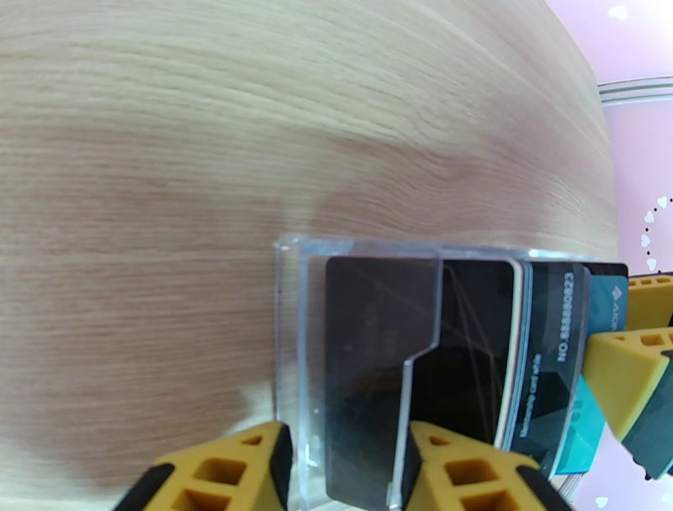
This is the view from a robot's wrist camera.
1. How far from the camera would you say the surface at (236, 405) is?
A) 0.286 m
B) 0.166 m
C) 0.097 m
C)
2. Looking at this photo, what's the depth of the surface at (516, 106)?
A) 0.120 m
B) 0.196 m
C) 0.045 m
D) 0.073 m
B)
3. From the camera's point of view, is the surface at (467, 304) more than 0.054 m away?
A) No
B) Yes
B)
4. Which one is more in the foreground, the surface at (477, 81) or the surface at (103, 285)?
A) the surface at (477, 81)
B) the surface at (103, 285)
B)
5. Give me the range from the camera to the surface at (368, 366).
A) 0.087 m
B) 0.043 m
A)
6. What's the distance to the surface at (290, 495) from the camera position?
A) 0.055 m
B) 0.106 m
B)
7. distance the surface at (477, 81) and the surface at (103, 285)
A) 0.682 m
B) 0.198 m
C) 0.367 m
B)
